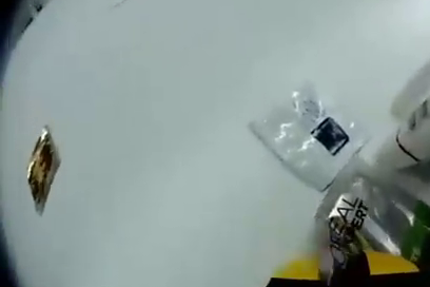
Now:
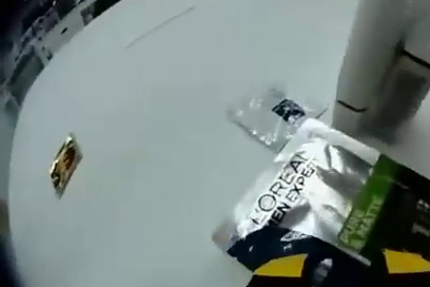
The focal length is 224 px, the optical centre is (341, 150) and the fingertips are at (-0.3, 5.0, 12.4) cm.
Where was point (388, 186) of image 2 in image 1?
[424, 233]
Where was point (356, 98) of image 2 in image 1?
[424, 152]
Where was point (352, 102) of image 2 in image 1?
[414, 151]
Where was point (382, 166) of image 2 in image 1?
[419, 211]
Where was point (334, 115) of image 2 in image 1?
[381, 151]
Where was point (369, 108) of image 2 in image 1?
[426, 159]
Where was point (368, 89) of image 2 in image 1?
out of view
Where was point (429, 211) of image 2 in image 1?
out of view
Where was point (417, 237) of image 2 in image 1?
out of view
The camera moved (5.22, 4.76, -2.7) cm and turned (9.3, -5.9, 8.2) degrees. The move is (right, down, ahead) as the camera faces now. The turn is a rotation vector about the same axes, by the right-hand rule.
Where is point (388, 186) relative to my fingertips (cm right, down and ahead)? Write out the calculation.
Match in image 1: (424, 233)
Lens distortion: too large to triangulate
Estimated depth ≈ 15.3 cm
Right of the camera = (x - centre x) * depth / focal length = (388 - 341) * 15.3 / 224 = 3.2 cm
Down from the camera = (y - centre y) * depth / focal length = (186 - 150) * 15.3 / 224 = 2.5 cm
From the fingertips = (right, down, depth) - fingertips = (3.2, 2.5, 15.3) - (-0.3, 5.0, 12.4) = (3.5, -2.5, 2.9) cm
If I closed now, would that point be between the fingertips? no
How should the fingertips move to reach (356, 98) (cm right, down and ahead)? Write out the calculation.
Match in image 1: (424, 152)
Lens distortion: small
With the camera's turn undone = (424, 152) rotated by (-9.3, 5.9, -8.2) degrees = (454, 175)
Disparity in x = 454 - 356 = 98 px
Pixels from centre = 454 - 341 = 113 px
Depth = (focal length * move right - pixels from centre * move ahead) / disparity = (224 * 5.22 - 113 * (-2.7)) / 98 = (1169.28 - (-305.1)) / 98 = 1474.38 / 98 = 15.0 cm
Right of the camera = (x - centre x) * depth / focal length = (356 - 341) * 15.0 / 224 = 1.0 cm
Down from the camera = (y - centre y) * depth / focal length = (98 - 150) * 15.0 / 224 = -3.5 cm
From the fingertips = (right, down, depth) - fingertips = (1.0, -3.5, 15.0) - (-0.3, 5.0, 12.4) = (1.3, -8.5, 2.6) cm
If I closed now, would that point be between the fingertips? no
